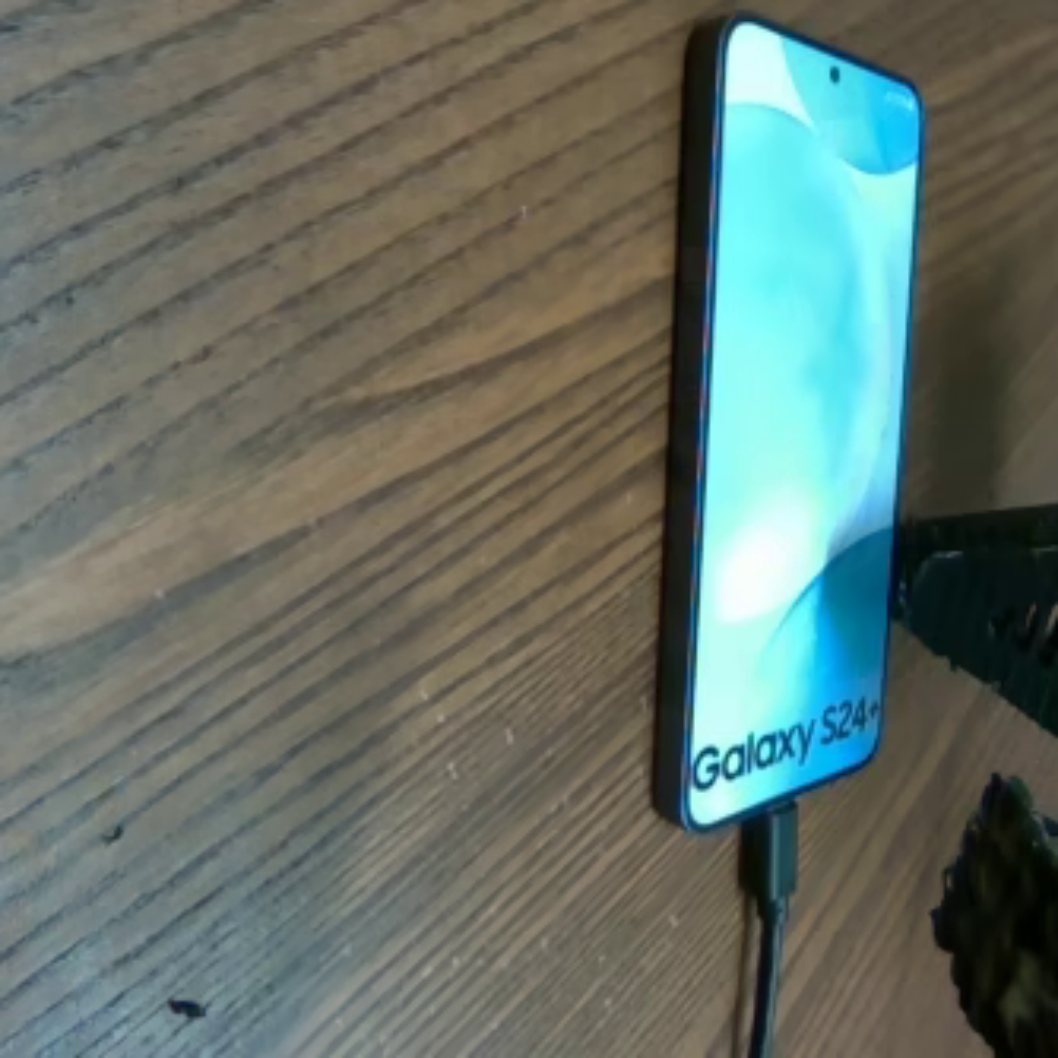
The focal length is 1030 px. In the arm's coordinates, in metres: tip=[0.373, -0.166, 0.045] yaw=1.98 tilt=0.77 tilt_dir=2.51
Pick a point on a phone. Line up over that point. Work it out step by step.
Phone: pixel (796, 441)
Going straight down, the gripper lands at: (202, 705)
Gap right in the image ≈ 0.128 m
Gap up in the image ≈ 0.033 m
Image right, in the arm's axes = (cos(yaw), sin(yaw)) = (cos(1.98), sin(1.98)) = (-0.398, 0.917)
Image up, in the arm's axes = (-sin(yaw), cos(yaw)) = (-0.917, -0.398)
Move = gap right · image right + gap up · image up = 0.128 · (-0.398, 0.917) + 0.033 · (-0.917, -0.398) = (-0.081, 0.104) m
New position = tip + move = (0.373, -0.166) + (-0.081, 0.104) = (0.292, -0.062) m
Distance to move = √((-0.081)² + 0.104²) = 0.132 m
Lined up already (within 0.02 m)? 0.132 ≥ 0.02, so no
